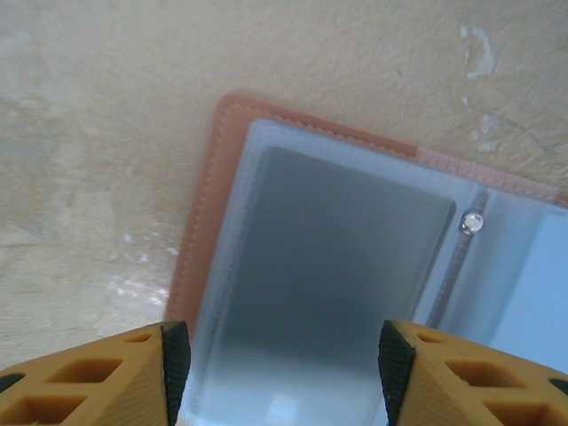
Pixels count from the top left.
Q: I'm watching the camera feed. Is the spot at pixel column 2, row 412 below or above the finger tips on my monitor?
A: below
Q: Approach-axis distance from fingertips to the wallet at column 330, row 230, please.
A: 2.4 cm
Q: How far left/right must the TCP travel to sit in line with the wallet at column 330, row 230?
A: right 1.4 cm
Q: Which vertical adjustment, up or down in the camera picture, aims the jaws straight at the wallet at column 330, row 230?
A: up
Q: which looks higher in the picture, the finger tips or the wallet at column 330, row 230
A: the wallet at column 330, row 230
